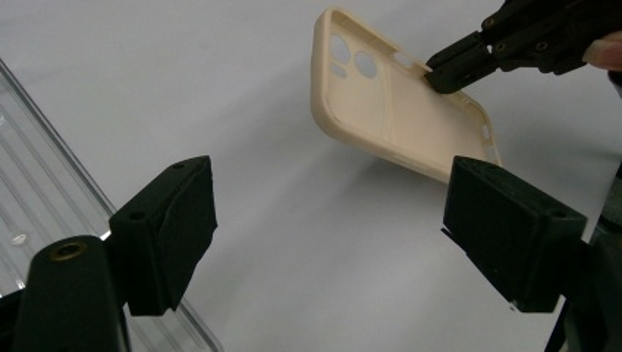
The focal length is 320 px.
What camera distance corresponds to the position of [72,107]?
22.0 cm

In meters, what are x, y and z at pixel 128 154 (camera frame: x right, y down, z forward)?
(-0.124, -0.015, 0.216)

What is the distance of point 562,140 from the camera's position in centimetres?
33.3

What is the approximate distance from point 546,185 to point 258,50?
29.6 centimetres

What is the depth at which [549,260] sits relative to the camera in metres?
0.07

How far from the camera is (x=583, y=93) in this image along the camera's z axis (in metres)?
0.38

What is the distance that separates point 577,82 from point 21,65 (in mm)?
558

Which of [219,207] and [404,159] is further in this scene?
[219,207]

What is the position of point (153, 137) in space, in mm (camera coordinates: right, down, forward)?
(-112, -28, 226)

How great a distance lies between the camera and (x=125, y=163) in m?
0.21

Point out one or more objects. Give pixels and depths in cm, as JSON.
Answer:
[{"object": "phone case", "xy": [395, 110], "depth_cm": 19.5}, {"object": "tray", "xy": [37, 191], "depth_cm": 19.2}]

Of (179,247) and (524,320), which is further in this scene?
(524,320)

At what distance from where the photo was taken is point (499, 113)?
32.6 centimetres

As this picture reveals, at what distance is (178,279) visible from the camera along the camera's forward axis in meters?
0.08

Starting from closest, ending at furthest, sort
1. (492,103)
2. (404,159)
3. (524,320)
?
(404,159), (524,320), (492,103)

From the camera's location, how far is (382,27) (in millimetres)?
342

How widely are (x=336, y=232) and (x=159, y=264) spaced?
16.7 centimetres

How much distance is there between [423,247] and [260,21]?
248 millimetres
